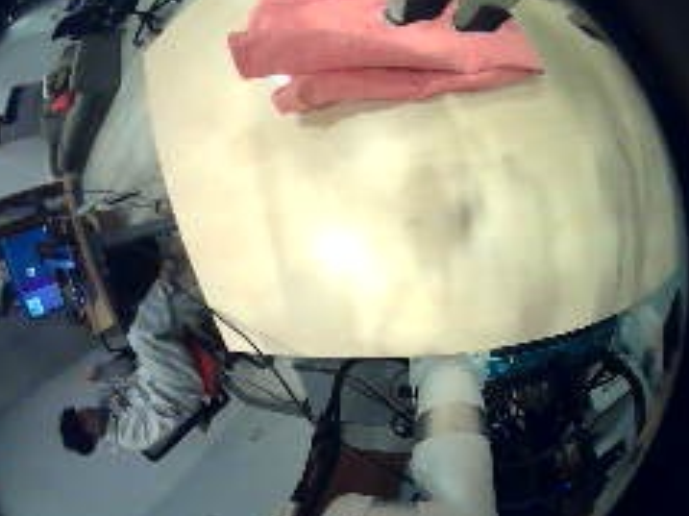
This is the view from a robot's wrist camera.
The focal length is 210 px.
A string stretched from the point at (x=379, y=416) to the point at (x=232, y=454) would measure one hundred forty-five centimetres.
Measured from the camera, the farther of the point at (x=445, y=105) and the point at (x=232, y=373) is the point at (x=232, y=373).
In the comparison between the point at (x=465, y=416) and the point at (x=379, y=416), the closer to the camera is the point at (x=465, y=416).
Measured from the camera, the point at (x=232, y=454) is one hundred eight centimetres away.
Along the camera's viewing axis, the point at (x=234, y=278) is thirty-four centimetres out.
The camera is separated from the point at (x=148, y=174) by one hundred twenty-seven centimetres.
